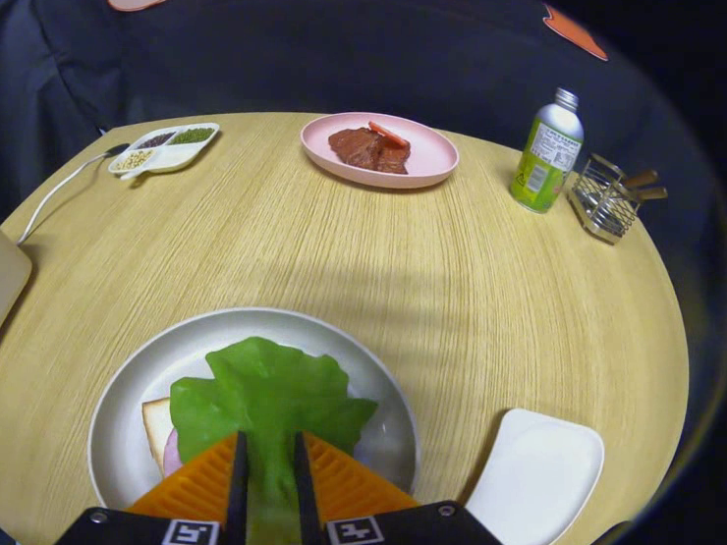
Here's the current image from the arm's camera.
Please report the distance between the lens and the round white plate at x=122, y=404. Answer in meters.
Approx. 0.145 m
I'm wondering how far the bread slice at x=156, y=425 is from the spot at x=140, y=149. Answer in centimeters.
Approx. 46.9 cm
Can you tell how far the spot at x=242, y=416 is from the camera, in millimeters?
Approx. 127 mm
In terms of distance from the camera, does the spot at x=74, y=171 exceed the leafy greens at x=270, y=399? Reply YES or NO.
YES
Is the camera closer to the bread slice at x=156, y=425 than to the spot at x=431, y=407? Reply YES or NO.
YES
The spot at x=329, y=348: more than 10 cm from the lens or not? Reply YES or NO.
YES
